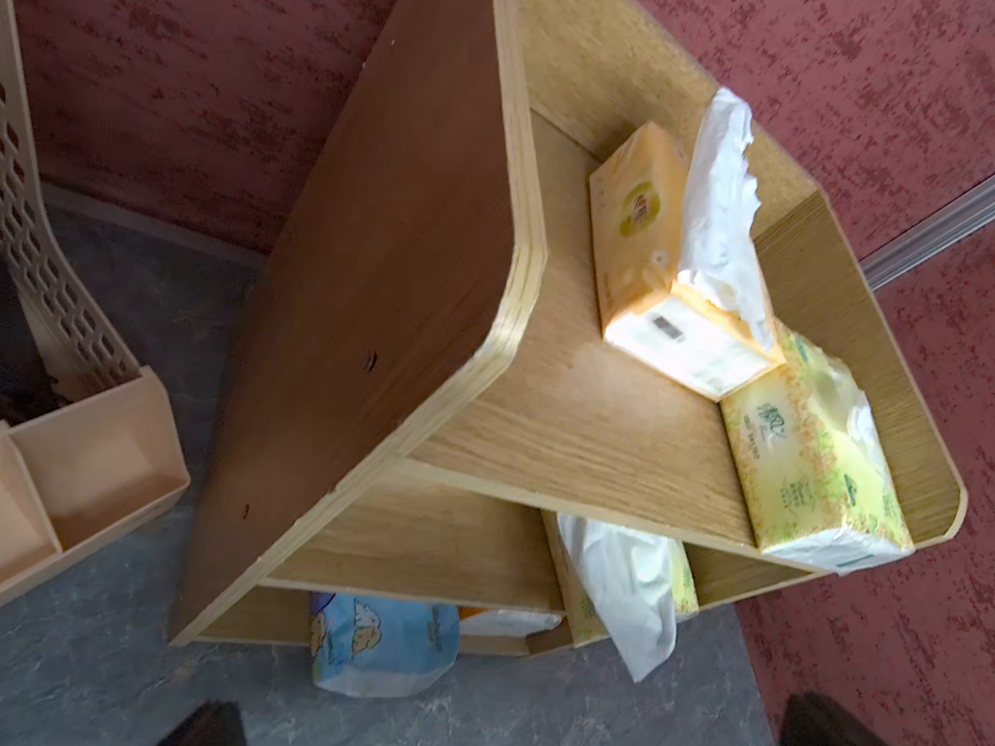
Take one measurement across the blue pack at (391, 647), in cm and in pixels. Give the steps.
Real size ≈ 11.4 cm
Edge pixels: (309, 644), (459, 651)
Apparent size = sqrt((459 - 309)^2 + (651 - 644)^2) = 150 px
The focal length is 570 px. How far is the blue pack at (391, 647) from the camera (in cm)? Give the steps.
Distance from the camera = focal length * real size / apparent size = 570 * 11.4 / 150 = 43.3 cm
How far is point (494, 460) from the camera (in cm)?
21.3
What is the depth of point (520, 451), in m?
0.22
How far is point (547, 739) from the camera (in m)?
0.55
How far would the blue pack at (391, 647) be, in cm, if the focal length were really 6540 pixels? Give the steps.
Distance from the camera = focal length * real size / apparent size = 6540 * 11.4 / 150 = 497.0 cm
